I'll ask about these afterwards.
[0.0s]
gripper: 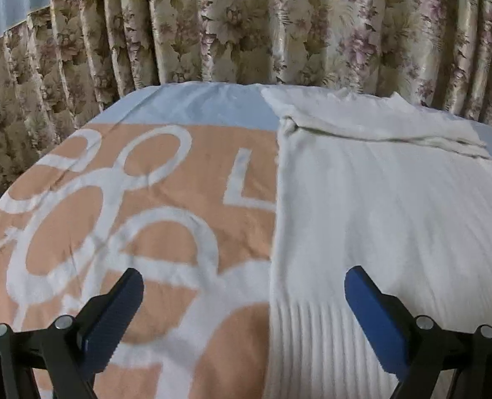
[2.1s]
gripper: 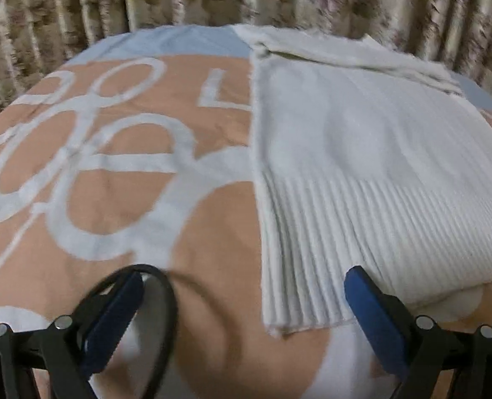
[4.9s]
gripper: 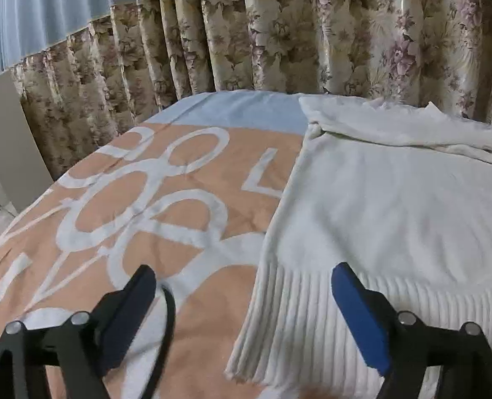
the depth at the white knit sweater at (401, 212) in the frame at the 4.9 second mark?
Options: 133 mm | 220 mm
220 mm
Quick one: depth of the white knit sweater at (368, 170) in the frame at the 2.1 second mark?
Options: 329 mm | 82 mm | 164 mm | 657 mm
164 mm
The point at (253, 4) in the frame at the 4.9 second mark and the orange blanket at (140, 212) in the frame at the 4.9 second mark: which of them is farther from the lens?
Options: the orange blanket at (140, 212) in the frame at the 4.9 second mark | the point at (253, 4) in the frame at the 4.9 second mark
the point at (253, 4) in the frame at the 4.9 second mark
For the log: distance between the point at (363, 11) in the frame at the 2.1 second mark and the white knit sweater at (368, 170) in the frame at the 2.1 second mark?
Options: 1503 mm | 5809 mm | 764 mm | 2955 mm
764 mm
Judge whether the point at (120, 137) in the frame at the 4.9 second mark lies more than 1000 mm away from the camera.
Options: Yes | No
No
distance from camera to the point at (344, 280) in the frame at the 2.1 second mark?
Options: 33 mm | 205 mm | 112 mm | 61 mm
112 mm
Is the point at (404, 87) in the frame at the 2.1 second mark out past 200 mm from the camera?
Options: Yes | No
Yes
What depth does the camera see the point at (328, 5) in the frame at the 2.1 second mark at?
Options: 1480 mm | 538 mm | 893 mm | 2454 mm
538 mm
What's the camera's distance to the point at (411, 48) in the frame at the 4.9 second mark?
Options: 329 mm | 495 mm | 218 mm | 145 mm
495 mm
